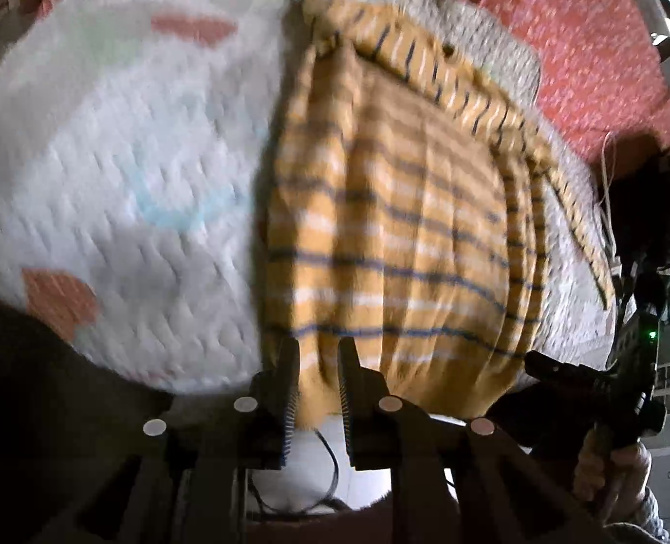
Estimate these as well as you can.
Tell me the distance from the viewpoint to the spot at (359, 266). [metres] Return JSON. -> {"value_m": 0.168}
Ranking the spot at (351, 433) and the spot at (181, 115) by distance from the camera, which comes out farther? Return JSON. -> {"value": "spot at (181, 115)"}
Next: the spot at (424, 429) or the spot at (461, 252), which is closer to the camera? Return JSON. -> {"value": "spot at (424, 429)"}
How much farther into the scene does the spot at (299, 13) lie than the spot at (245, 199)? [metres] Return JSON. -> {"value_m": 0.111}
